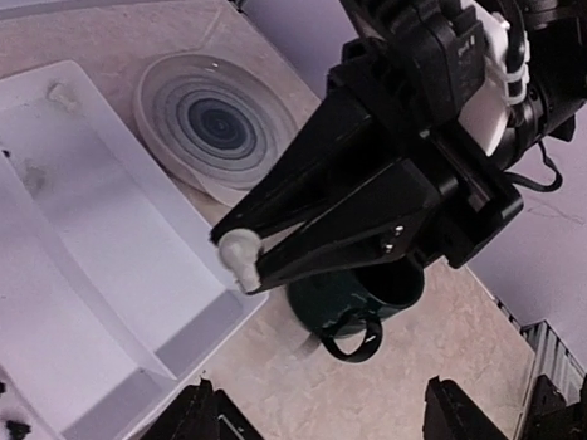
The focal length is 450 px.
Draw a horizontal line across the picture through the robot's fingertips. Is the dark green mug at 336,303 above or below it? Above
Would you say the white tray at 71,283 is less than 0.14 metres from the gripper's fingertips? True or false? False
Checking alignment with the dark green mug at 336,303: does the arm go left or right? Right!
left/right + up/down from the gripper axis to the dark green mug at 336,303 Right 0.017 metres; down 0.144 metres
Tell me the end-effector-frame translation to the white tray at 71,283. Left 0.166 metres; down 0.091 metres; forward 0.149 metres
